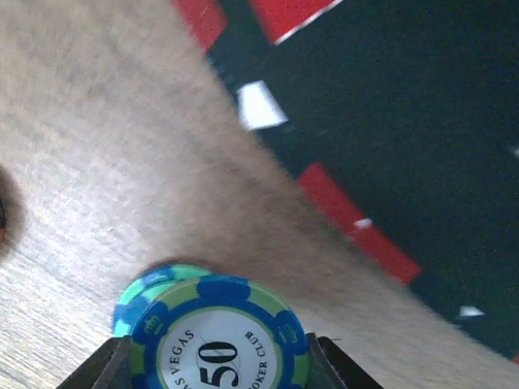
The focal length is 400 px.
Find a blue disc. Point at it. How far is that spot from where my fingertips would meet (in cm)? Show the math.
Where the fingertips would meet: at (218, 361), depth ≈ 9.5 cm
Blue disc: at (219, 347), depth ≈ 8.9 cm
Ahead = object depth - fingertip depth = 8.9 - 9.5 = -0.6 cm
Right of the fingertips ≈ 0.0 cm
Down from the fingertips ≈ -0.5 cm
Total distance = sqrt(ahead^2 + right^2 + down^2) = sqrt((-0.6)^2 + 0.0^2 + (-0.5)^2) = 0.8 cm
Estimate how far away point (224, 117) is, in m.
0.112
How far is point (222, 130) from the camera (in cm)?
11.3
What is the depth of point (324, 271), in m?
0.119
